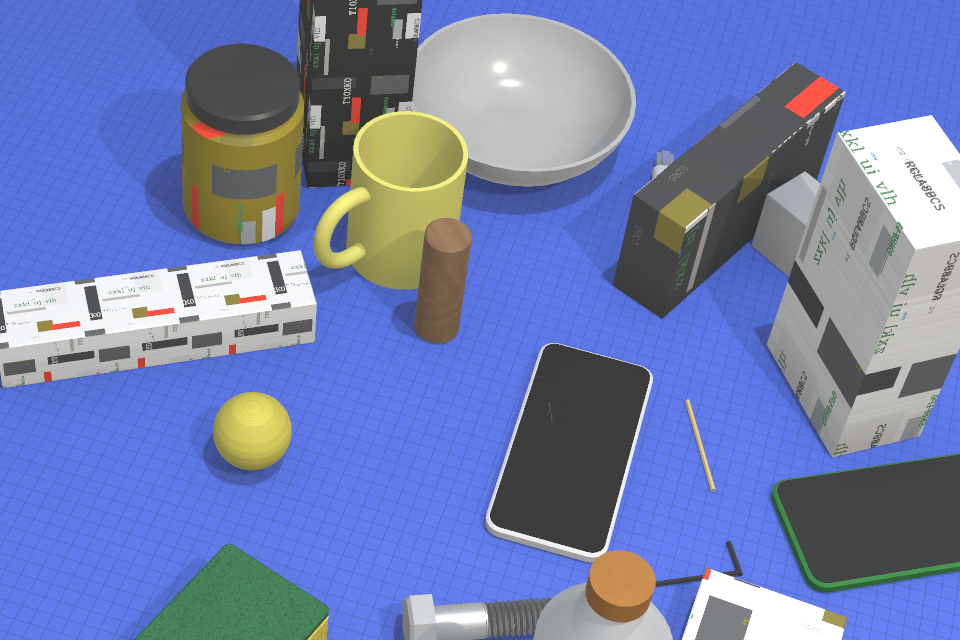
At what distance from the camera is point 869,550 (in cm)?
108.5

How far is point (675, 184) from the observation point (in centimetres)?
115.7

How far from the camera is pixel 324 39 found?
1.15 m

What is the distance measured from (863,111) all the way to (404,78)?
35.8 cm

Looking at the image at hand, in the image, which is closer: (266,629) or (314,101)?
(266,629)

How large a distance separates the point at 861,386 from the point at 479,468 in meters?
0.22

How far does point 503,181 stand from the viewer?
122.3 cm

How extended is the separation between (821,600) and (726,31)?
487 millimetres

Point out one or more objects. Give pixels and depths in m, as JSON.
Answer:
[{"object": "bolt", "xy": [469, 619], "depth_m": 1.009}, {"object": "hex key", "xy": [700, 577], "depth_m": 1.067}]

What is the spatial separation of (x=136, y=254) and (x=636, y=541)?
361mm

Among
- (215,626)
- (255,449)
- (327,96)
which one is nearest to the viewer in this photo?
(215,626)

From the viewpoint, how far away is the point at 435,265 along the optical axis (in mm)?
1112

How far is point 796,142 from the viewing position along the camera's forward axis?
3.967ft

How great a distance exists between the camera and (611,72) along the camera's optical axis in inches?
50.72

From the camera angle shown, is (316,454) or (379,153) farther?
(379,153)

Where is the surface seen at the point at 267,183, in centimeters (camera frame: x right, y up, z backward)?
(-12.9, 8.3, -115.9)

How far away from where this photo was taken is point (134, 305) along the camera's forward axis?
3.647 feet

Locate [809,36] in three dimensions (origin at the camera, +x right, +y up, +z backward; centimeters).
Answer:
(24.1, 20.8, -139.5)
